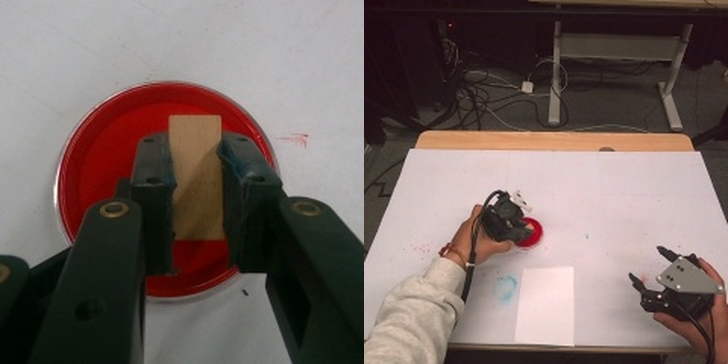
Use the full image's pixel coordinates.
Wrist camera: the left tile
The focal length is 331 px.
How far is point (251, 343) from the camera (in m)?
0.117
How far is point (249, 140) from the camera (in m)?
0.099
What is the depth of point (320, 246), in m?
0.064
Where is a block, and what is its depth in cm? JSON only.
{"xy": [196, 170], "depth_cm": 9.7}
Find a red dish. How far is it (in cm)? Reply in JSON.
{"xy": [105, 161], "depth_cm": 11.8}
